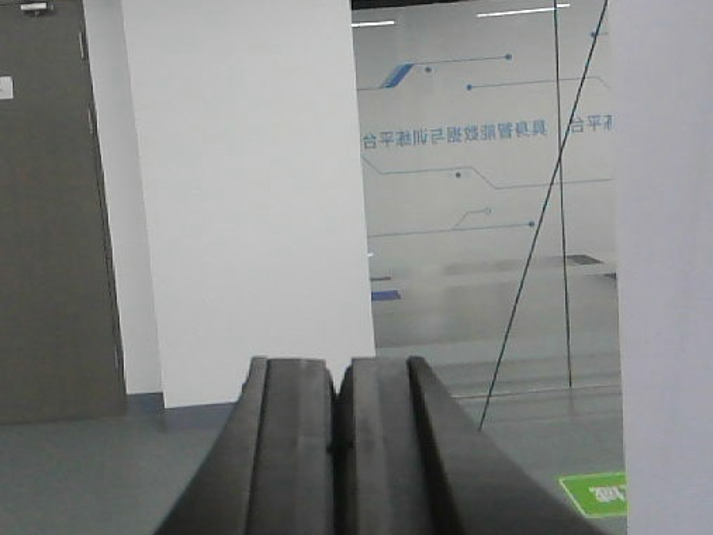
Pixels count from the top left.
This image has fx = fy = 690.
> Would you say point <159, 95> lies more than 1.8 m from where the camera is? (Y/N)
Y.
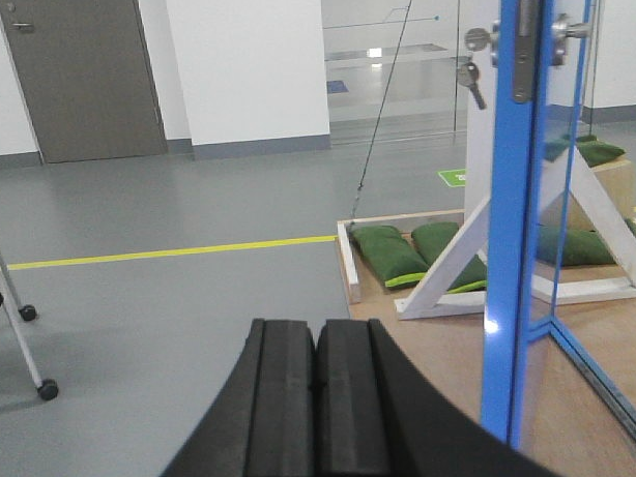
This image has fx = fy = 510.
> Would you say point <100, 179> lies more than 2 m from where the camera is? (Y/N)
Y.
